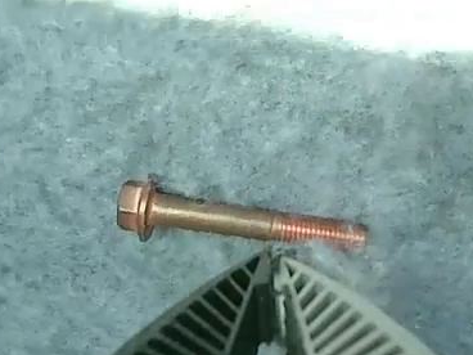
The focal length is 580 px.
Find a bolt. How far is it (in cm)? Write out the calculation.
Pixel: (242, 220)
Edges: (117, 208), (335, 218)
Apparent size = sqrt((335 - 117)^2 + (218 - 208)^2) = 218 px
Real size: about 6.6 cm
Depth = focal length * real size / apparent size = 580 * 6.6 / 218 = 17.6 cm
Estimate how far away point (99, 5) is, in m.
0.152
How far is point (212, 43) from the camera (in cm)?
15.4
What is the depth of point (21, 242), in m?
0.192
